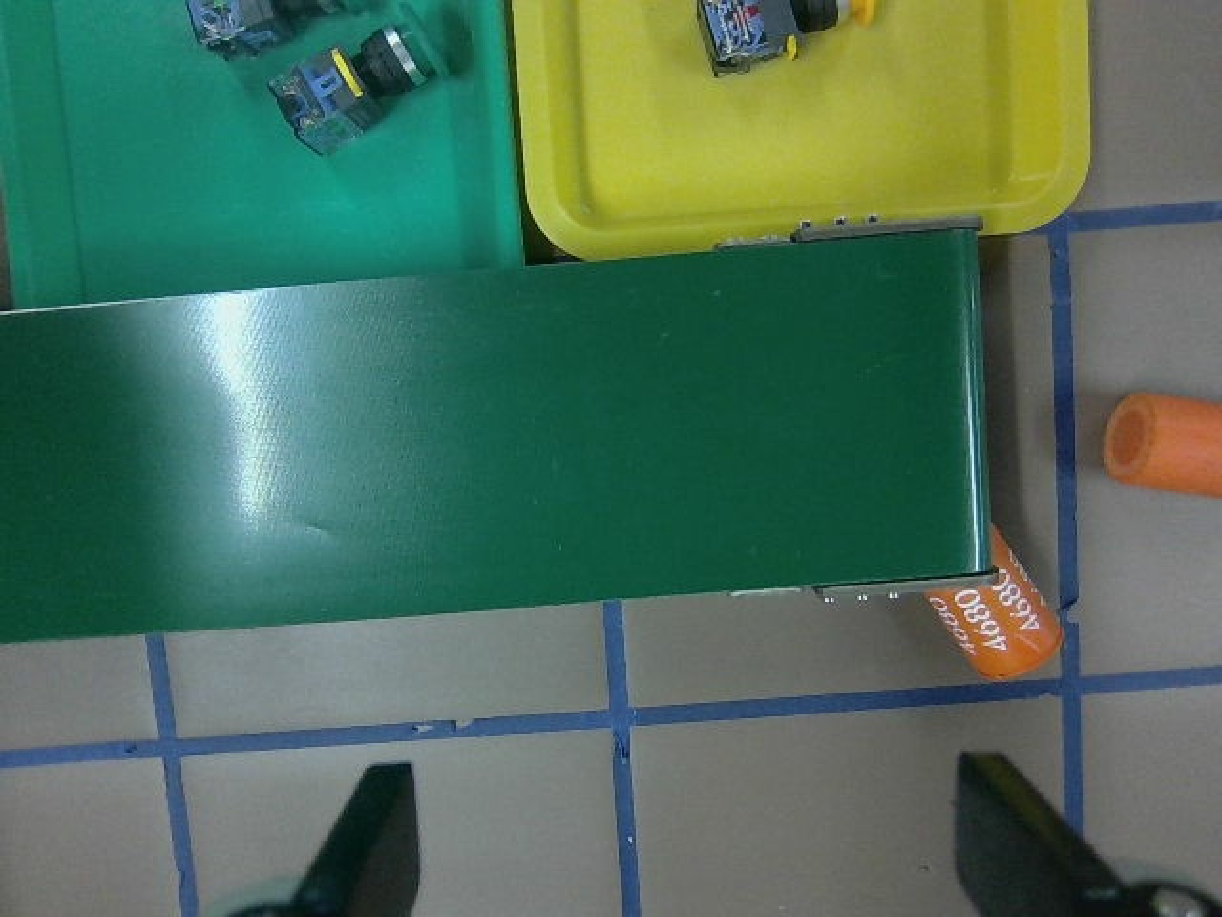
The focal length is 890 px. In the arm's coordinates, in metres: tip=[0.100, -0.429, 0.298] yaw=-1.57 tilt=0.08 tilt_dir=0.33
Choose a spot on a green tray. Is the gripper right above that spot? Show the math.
Green tray: at (159, 180)
Where the gripper would land: (658, 573)
Gap right in the image ≈ -0.247 m
Gap up in the image ≈ 0.195 m
Image right, in the arm's axes = (cos(yaw), sin(yaw)) = (cos(-1.57), sin(-1.57)) = (0.001, -1.000)
Image up, in the arm's axes = (-sin(yaw), cos(yaw)) = (1.000, 0.001)
Move = gap right × image right + gap up × image up = -0.247 × (0.001, -1.000) + 0.195 × (1.000, 0.001) = (0.195, 0.247) m
New position = tip + move = (0.100, -0.429) + (0.195, 0.247) = (0.295, -0.182) m
Distance to move = √(0.195² + 0.247²) = 0.315 m
Lined up (within 0.02 m)? 0.315 ≥ 0.02, so no
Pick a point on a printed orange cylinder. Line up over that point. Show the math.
Printed orange cylinder: at (1003, 625)
Where the gripper would land: (658, 573)
Gap right in the image ≈ 0.161 m
Gap up in the image ≈ -0.033 m
Image right, in the arm's axes = (cos(yaw), sin(yaw)) = (cos(-1.57), sin(-1.57)) = (0.001, -1.000)
Image up, in the arm's axes = (-sin(yaw), cos(yaw)) = (1.000, 0.001)
Move = gap right × image right + gap up × image up = 0.161 × (0.001, -1.000) + (-0.033) × (1.000, 0.001) = (-0.033, -0.161) m
New position = tip + move = (0.100, -0.429) + (-0.033, -0.161) = (0.067, -0.590) m
Distance to move = √((-0.033)² + (-0.161)²) = 0.164 m
Lined up already (within 0.02 m)? 0.164 ≥ 0.02, so no
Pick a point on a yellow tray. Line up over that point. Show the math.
Yellow tray: at (944, 109)
Where the gripper would land: (658, 573)
Gap right in the image ≈ 0.147 m
Gap up in the image ≈ 0.217 m
Image right, in the arm's axes = (cos(yaw), sin(yaw)) = (cos(-1.57), sin(-1.57)) = (0.001, -1.000)
Image up, in the arm's axes = (-sin(yaw), cos(yaw)) = (1.000, 0.001)
Move = gap right × image right + gap up × image up = 0.147 × (0.001, -1.000) + 0.217 × (1.000, 0.001) = (0.217, -0.147) m
New position = tip + move = (0.100, -0.429) + (0.217, -0.147) = (0.317, -0.576) m
Distance to move = √(0.217² + (-0.147)²) = 0.262 m
Lined up already (within 0.02 m)? 0.262 ≥ 0.02, so no
